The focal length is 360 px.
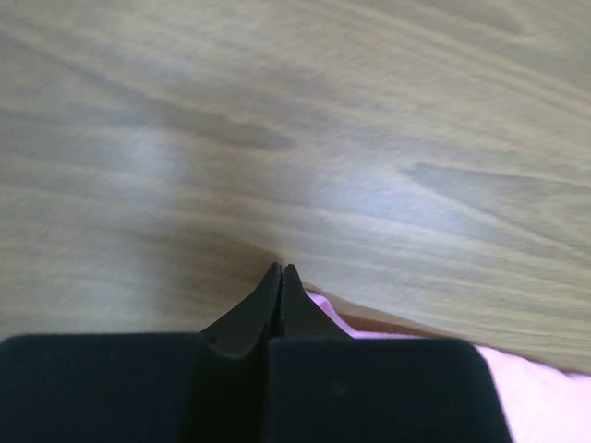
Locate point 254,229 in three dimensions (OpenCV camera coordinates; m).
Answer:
(-0.018, 0.001, 0.149)

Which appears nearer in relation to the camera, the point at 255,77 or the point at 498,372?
the point at 255,77

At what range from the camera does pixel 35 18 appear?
11.7 cm

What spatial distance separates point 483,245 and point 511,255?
0.02 meters

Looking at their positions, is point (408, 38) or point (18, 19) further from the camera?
point (408, 38)

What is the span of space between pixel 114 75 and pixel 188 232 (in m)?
0.06

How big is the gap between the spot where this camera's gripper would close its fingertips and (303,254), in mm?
13

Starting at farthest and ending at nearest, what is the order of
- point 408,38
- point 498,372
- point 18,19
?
point 498,372 → point 408,38 → point 18,19

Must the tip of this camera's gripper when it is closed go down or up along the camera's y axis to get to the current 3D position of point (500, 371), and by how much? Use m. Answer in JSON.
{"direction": "down", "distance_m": 0.061}

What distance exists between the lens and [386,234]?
0.538ft

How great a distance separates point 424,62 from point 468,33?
2.4 centimetres

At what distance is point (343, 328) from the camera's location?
16.8 centimetres

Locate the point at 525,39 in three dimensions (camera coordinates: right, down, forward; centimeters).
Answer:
(10.1, -8.3, 15.8)

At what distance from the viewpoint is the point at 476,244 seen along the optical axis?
176 mm

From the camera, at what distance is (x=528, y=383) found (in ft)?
0.67

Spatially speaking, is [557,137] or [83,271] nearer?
[83,271]

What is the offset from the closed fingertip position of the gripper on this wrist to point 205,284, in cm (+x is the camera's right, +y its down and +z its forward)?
(-3.2, 0.6, 0.0)

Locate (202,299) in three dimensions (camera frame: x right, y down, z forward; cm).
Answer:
(-4.0, 3.1, 15.1)

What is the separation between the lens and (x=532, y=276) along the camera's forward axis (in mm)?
189

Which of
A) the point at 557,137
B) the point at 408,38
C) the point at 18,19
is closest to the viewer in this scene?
the point at 18,19

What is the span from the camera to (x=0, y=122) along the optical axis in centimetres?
12.1

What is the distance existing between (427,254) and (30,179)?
165mm

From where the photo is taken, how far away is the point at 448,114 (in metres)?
0.16

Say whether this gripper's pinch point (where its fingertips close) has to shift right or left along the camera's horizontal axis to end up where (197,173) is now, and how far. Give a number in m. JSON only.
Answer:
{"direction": "left", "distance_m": 0.032}

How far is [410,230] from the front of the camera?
0.17m

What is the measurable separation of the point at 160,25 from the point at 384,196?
10.9 centimetres

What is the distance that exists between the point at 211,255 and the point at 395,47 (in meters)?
0.11
